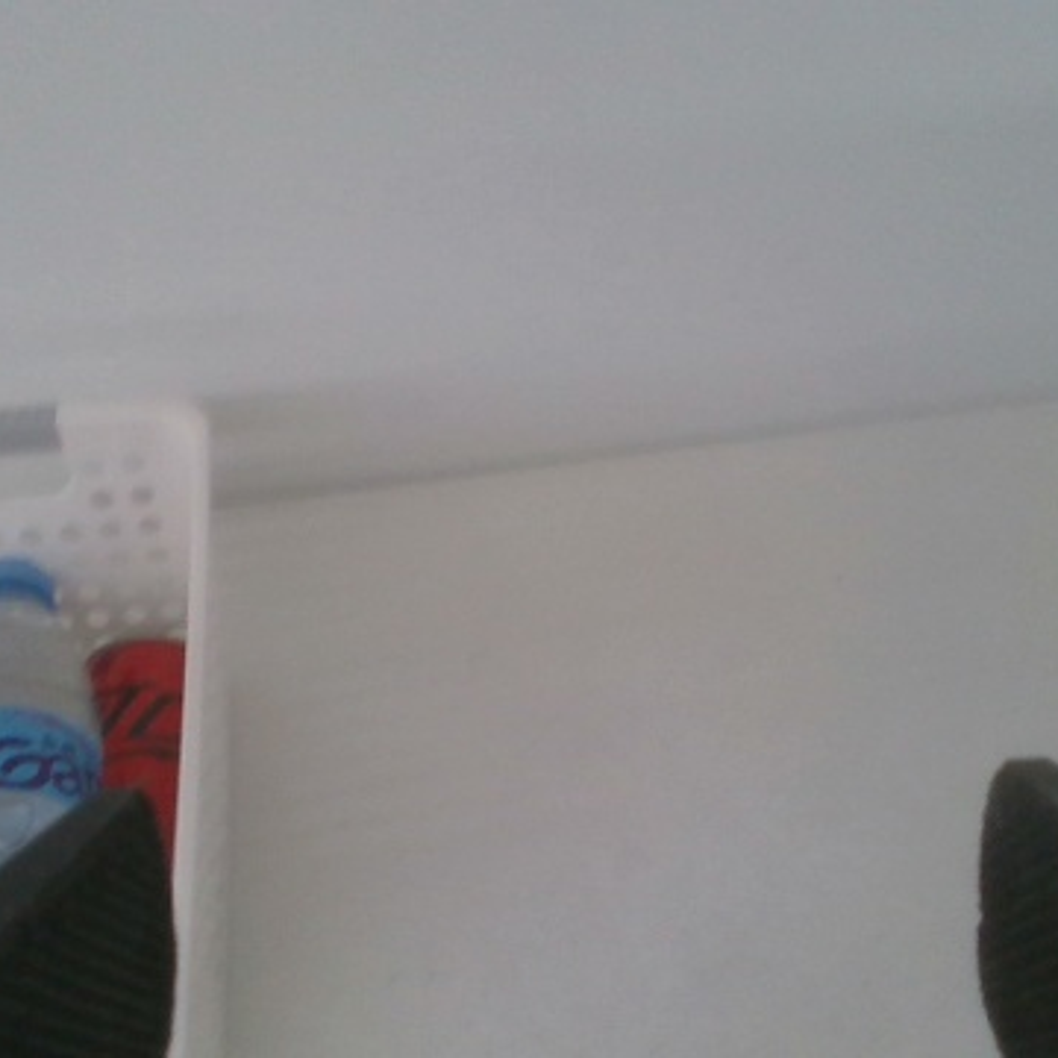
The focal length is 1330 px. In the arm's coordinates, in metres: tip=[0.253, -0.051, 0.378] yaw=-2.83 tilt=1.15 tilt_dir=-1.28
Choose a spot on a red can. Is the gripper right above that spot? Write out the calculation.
Red can: pixel (142, 730)
Going straight down, the gripper lands: below the picture
Offset right in the picture: about -0.142 m
Offset up in the picture: about 0.236 m
Picture right, in the arm's axes = (cos(yaw), sin(yaw)) = (cos(-2.83), sin(-2.83)) = (-0.952, -0.307)
Picture up, in the arm's axes = (-sin(yaw), cos(yaw)) = (0.307, -0.952)
Move = offset right * picture right + offset up * picture up = -0.142 * (-0.952, -0.307) + 0.236 * (0.307, -0.952) = (0.208, -0.181) m
New position = tip + move = (0.253, -0.051) + (0.208, -0.181) = (0.461, -0.232) m
Length of the move = sqrt(0.208^2 + (-0.181)^2) = 0.276 m
Lined up (within 0.02 m)? 0.276 >= 0.02, so no
